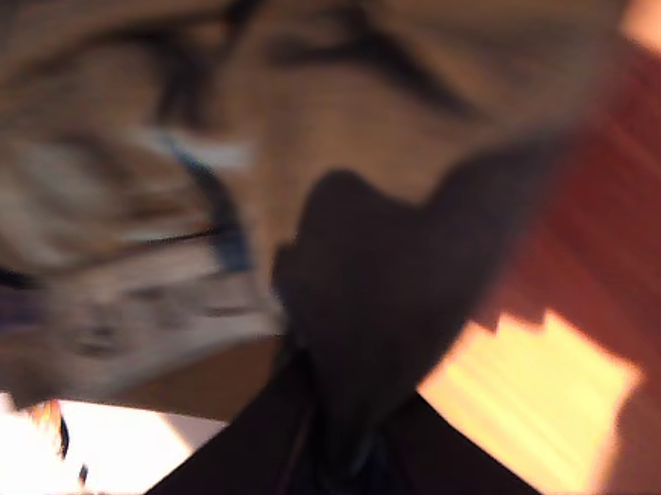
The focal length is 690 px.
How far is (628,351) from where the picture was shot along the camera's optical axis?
0.557 ft

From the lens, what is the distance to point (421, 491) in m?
0.080

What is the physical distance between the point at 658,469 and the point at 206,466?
135 mm

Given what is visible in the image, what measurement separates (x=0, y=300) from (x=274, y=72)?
0.288ft

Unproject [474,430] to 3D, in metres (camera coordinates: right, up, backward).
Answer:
(0.042, -0.054, -0.208)

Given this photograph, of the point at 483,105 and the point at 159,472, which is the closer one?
the point at 483,105

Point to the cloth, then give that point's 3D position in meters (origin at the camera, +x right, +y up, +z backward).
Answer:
(332, 43), at (0.001, 0.050, -0.166)

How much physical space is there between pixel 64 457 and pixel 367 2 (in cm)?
29.7

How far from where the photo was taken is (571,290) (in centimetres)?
17.3

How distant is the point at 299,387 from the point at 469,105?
0.074 meters

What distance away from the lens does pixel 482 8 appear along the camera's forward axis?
14.7 centimetres

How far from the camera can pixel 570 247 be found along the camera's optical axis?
16.9 cm

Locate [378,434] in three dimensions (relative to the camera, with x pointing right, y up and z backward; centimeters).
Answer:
(0.6, -2.5, -9.6)

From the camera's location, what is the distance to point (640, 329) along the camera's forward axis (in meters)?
0.166

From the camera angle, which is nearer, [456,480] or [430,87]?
[456,480]

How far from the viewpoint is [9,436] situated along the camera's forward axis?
0.396 metres

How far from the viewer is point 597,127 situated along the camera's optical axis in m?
0.156

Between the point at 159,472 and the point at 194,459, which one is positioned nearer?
the point at 194,459
